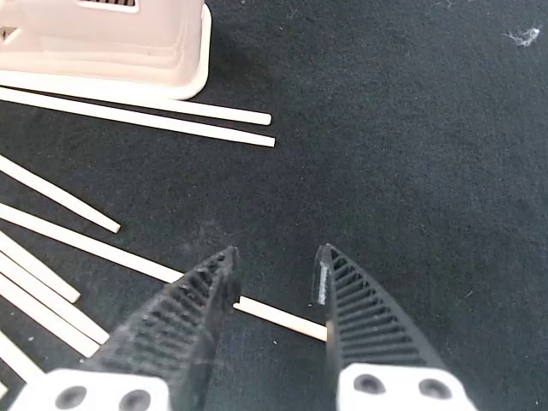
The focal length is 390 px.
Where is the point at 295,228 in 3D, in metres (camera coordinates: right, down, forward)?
(0.013, 0.014, 0.195)

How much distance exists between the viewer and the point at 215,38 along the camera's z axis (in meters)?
0.22

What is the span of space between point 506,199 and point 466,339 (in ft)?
0.26

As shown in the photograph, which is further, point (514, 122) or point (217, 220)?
point (514, 122)

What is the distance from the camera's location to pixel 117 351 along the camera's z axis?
0.08 m

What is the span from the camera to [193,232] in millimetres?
188

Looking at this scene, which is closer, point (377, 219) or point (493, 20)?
point (377, 219)

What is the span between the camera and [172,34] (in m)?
0.17

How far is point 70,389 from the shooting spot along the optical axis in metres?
0.07

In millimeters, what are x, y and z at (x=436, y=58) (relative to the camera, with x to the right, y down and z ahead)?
(102, -87, 239)

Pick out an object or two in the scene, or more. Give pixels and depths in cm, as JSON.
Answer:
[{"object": "end stick", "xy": [287, 316], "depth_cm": 18.1}]

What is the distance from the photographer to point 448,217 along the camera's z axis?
207mm

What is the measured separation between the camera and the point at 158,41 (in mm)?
168

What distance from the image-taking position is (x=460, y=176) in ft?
0.71

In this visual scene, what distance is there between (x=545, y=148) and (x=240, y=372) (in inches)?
8.34

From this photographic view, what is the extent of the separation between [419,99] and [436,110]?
0.01 meters

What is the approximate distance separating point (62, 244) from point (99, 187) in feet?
0.10
